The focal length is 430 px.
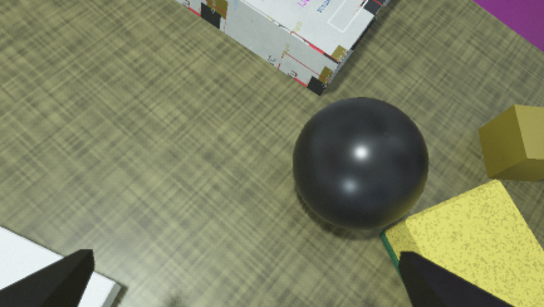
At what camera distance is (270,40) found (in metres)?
0.256

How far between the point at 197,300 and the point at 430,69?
0.211m

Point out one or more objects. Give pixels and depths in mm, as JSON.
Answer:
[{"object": "sponge", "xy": [490, 254], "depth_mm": 213}, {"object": "cube", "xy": [528, 144], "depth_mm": 245}, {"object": "ball", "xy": [361, 164], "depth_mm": 187}, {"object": "block", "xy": [13, 259], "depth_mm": 183}]

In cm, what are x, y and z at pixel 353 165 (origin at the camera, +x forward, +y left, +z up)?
(18.7, -3.5, -0.5)

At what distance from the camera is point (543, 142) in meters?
0.247

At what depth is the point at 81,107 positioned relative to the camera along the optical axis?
0.783ft

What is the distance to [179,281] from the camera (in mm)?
213

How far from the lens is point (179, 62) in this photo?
262 millimetres

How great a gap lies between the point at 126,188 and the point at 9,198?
2.21 inches

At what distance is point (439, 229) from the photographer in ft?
0.700

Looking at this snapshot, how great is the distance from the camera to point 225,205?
9.16 inches

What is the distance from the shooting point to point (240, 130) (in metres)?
0.252

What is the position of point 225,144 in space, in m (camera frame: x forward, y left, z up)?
(0.247, 0.027, 0.005)
